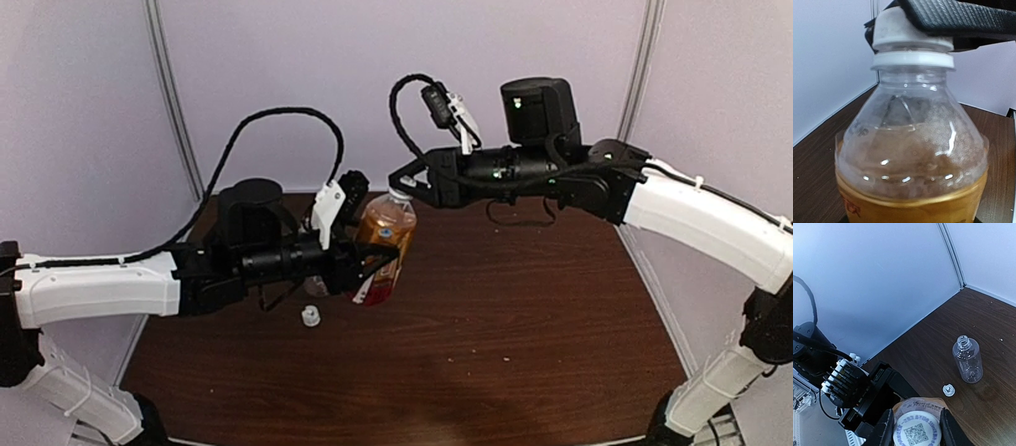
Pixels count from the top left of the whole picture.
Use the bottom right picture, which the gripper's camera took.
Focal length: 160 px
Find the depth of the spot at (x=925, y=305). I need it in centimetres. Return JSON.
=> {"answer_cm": 78.3}
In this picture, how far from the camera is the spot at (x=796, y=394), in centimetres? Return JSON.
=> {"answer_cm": 77.7}
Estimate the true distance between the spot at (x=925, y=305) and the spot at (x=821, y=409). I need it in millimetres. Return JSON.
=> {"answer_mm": 735}
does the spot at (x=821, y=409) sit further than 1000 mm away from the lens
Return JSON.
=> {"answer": false}
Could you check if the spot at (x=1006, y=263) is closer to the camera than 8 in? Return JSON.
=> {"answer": false}
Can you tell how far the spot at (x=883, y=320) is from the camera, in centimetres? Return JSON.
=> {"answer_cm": 71.4}
